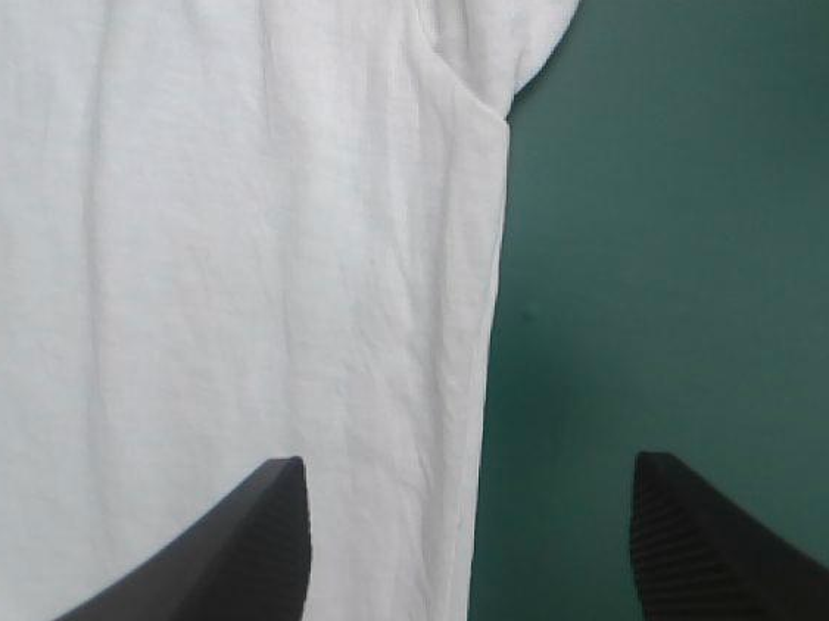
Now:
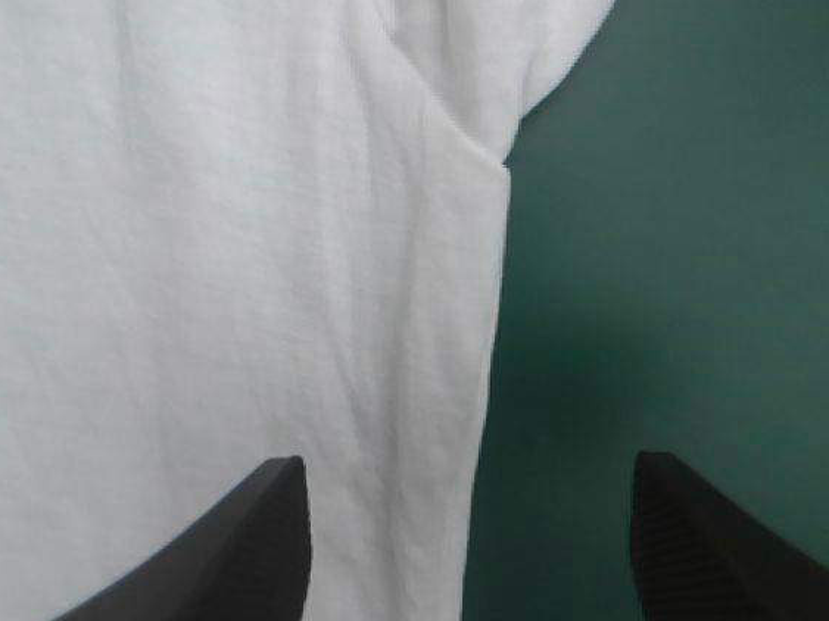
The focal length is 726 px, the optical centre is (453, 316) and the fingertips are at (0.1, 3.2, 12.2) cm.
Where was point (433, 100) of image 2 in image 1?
[461, 86]
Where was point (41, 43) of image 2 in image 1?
[213, 61]
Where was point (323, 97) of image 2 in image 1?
[390, 90]
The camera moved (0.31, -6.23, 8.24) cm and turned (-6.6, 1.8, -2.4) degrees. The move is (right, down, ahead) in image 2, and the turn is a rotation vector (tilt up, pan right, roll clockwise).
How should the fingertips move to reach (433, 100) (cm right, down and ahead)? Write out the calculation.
Same point in image 1: (461, 86)
Lens distortion: small
Corrected for the turn = (461, 86) rotated by (6.6, -1.8, 2.4) degrees = (450, -10)
Disparity in y = -10 - 100 = -110 px
Pixels from centre = -10 - 316 = -326 px
Depth = (focal length · move down - pixels from centre · move ahead) / disparity = (726 · (-6.23) - (-326) · 8.24) / (-110) = (-4522.98 - (-2686.24)) / (-110) = -1836.74 / (-110) = 16.7 cm
Right of the camera = (x - centre x) · depth / focal length = (433 - 453) · 16.7 / 726 = -0.5 cm
Down from the camera = (y - centre y) · depth / focal length = (100 - 316) · 16.7 / 726 = -5.0 cm
From the fingertips = (right, down, depth) - fingertips = (-0.5, -5.0, 16.7) - (0.1, 3.2, 12.2) = (-0.6, -8.2, 4.5) cm
Between the fingers? no
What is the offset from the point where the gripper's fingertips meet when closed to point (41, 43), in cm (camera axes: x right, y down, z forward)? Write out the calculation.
Same point in image 1: (213, 61)
Lens distortion: small
Corrected for the turn = (213, 61) rotated by (6.6, -1.8, 2.4) degrees = (188, -52)
Disparity in x = 188 - 41 = 147 px
Pixels from centre = 188 - 453 = -265 px
Depth = (focal length · move right - pixels from centre · move ahead) / disparity = (726 · 0.31 - (-265) · 8.24) / 147 = (225.06 - (-2183.6)) / 147 = 2408.66 / 147 = 16.4 cm
Right of the camera ≈ -9.2 cm
Down from the camera ≈ -6.1 cm
From the fingertips = (right, down, depth) - fingertips = (-9.2, -6.1, 16.4) - (0.1, 3.2, 12.2) = (-9.3, -9.3, 4.2) cm
Between the fingers? no
